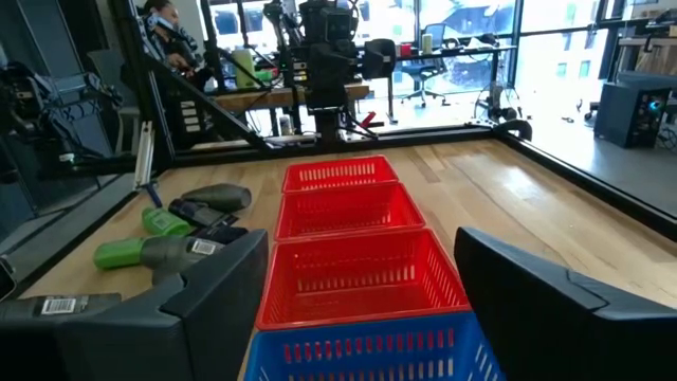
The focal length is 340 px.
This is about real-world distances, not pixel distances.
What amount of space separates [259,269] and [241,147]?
0.73 metres

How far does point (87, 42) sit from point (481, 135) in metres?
3.23

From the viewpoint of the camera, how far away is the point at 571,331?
62 millimetres

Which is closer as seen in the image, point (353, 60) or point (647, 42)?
point (353, 60)

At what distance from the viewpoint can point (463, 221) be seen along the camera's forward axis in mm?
457

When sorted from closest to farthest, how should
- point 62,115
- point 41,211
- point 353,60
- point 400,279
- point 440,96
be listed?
point 400,279 → point 353,60 → point 62,115 → point 41,211 → point 440,96

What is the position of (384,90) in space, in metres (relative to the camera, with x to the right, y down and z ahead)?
(0.451, -0.969, 3.322)

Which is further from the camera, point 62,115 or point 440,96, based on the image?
point 440,96

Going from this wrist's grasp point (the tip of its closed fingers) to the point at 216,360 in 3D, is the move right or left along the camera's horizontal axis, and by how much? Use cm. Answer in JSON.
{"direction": "left", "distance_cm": 3.5}

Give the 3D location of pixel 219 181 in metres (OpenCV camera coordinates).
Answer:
(-0.225, -0.018, 0.657)

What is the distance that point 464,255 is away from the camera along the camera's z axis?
101mm

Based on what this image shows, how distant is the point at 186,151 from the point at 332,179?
1.408 ft

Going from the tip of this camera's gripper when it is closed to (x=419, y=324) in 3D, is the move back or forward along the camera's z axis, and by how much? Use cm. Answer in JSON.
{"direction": "forward", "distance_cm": 12.8}

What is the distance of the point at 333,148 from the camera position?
0.76 meters

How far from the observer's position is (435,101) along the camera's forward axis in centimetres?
349.4

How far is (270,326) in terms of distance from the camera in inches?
9.18

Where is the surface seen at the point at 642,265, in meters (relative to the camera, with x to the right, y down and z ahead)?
(0.315, 0.076, 0.352)

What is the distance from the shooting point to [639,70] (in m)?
2.98

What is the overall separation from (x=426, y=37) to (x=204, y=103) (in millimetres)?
2942

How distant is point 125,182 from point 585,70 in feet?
13.52

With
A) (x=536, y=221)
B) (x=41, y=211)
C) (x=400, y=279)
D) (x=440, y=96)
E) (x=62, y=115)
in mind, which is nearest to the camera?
(x=400, y=279)

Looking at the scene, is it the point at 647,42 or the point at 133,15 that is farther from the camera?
the point at 647,42

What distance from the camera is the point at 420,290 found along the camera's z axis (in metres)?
0.34

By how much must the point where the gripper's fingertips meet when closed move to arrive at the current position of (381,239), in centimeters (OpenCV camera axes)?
(3.3, 2.9, 23.1)

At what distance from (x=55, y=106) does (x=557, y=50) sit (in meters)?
3.98

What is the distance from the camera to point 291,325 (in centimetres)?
23.2

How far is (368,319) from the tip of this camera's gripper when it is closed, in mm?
142
